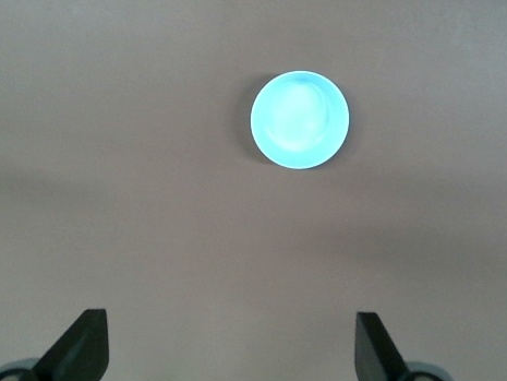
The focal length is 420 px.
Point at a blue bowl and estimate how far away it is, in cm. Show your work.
Position in the image: (299, 119)
Opposite edges: (250, 120), (349, 120)
Size in pixels = 349 - 250 = 99 px
Actual size ≈ 12.3 cm
Depth = focal length × actual size / size in pixels = 420 × 12.3 / 99 = 52.2 cm
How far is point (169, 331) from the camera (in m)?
0.630
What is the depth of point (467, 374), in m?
0.652
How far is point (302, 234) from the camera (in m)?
0.594
